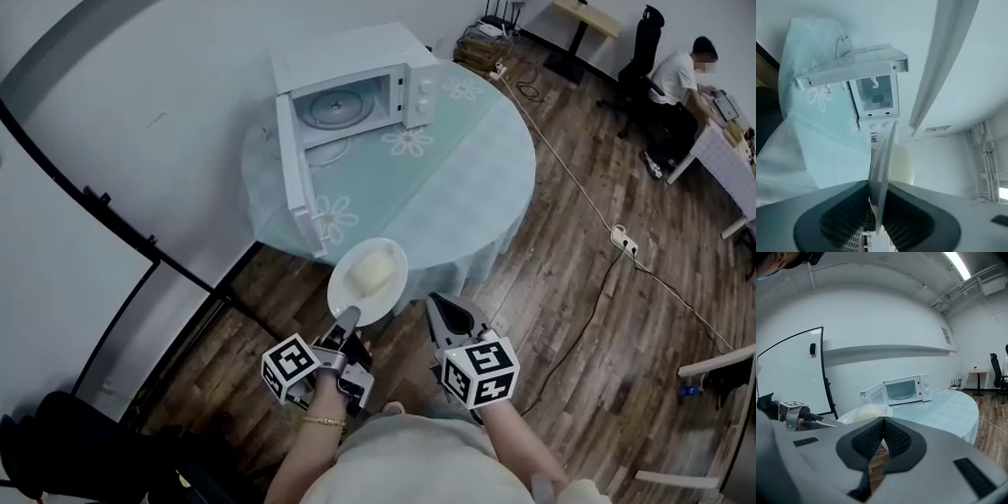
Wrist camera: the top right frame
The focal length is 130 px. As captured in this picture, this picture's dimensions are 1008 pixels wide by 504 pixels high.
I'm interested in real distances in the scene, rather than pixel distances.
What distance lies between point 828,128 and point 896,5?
774mm

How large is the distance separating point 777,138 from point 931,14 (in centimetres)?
100.3

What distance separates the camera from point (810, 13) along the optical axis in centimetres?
51.8

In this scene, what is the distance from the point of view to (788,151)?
275mm

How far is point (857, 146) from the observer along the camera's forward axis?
73.6 centimetres

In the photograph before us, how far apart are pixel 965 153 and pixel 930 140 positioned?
1065 mm

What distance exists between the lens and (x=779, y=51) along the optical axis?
0.691 metres

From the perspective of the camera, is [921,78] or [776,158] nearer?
[776,158]

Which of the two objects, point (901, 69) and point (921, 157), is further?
point (921, 157)

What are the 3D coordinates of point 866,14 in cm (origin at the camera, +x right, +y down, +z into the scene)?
(-8.1, -63.0, 57.9)

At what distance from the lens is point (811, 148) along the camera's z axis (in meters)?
0.317

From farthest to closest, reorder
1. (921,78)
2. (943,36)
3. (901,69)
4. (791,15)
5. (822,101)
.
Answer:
(921,78) > (943,36) > (791,15) > (822,101) > (901,69)

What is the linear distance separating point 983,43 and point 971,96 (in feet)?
2.893

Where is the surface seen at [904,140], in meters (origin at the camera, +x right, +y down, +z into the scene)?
(0.621, 0.413, 3.520)

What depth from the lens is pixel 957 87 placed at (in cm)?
122.5

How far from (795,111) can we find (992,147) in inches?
137.65

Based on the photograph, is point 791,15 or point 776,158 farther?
point 791,15

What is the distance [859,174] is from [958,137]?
3556 mm

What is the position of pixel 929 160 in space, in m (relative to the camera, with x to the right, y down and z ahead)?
(1.244, 0.912, 3.268)

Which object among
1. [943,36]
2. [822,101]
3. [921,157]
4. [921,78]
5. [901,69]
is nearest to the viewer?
[901,69]

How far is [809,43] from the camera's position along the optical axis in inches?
12.35

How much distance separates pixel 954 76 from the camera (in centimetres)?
103.6

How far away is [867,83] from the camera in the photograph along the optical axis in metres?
0.739
